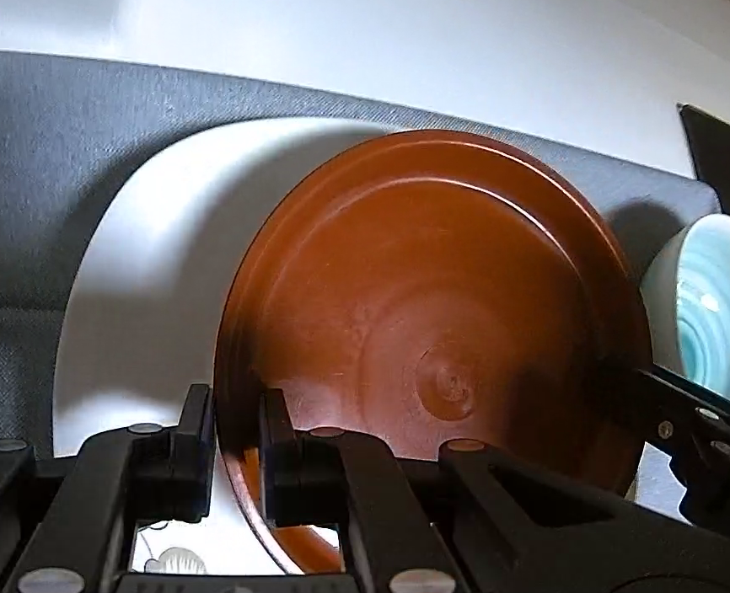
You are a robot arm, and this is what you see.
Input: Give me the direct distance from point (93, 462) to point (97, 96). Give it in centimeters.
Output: 18.4 cm
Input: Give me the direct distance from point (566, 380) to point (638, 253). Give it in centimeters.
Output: 14.9 cm
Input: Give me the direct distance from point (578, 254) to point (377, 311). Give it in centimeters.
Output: 7.7 cm
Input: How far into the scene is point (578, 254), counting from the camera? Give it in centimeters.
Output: 20.7 cm
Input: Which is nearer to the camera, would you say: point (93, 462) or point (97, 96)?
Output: Point (93, 462)
